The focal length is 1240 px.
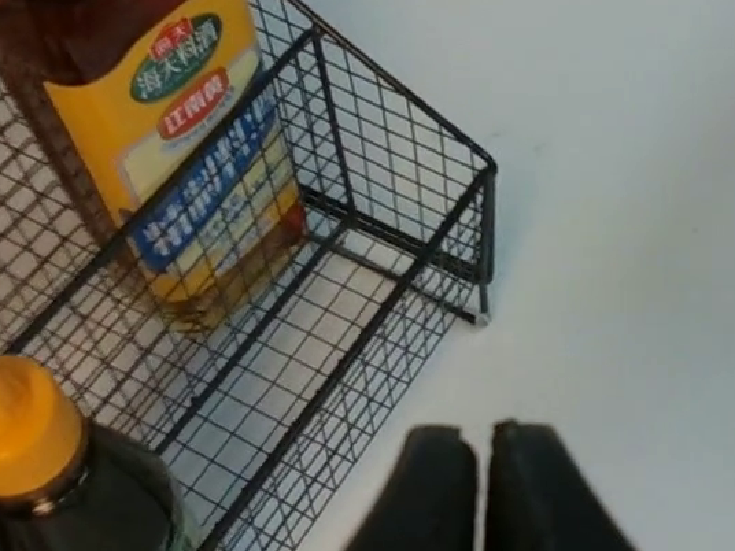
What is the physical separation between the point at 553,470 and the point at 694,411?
42.6cm

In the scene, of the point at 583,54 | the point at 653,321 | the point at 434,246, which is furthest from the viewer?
the point at 583,54

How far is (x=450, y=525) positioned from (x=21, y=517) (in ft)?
0.828

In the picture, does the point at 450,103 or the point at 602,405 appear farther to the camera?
the point at 450,103

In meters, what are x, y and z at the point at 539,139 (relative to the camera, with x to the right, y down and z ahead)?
(0.085, -0.067, 0.602)

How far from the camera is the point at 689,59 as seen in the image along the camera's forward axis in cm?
62.5

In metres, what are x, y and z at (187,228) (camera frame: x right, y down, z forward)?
(-0.063, -0.017, 0.442)

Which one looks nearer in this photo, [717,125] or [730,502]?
[730,502]

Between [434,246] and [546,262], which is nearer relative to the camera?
[434,246]

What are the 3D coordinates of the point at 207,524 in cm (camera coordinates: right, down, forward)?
(-6.2, 9.8, 50.0)

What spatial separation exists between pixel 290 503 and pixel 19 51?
0.725ft

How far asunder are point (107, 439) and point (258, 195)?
14.8 centimetres

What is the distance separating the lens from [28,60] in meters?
0.362

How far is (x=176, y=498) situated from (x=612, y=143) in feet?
1.027

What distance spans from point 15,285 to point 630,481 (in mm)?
284

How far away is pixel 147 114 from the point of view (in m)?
0.386

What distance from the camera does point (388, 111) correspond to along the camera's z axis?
1.991 feet

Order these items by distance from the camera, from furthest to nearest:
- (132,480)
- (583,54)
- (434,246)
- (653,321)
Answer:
1. (583,54)
2. (653,321)
3. (434,246)
4. (132,480)

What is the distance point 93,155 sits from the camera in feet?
1.289

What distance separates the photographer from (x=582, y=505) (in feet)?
0.321

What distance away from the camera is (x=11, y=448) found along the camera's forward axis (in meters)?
0.306

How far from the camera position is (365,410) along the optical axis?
1.714 ft

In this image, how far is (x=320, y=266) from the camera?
0.565 meters
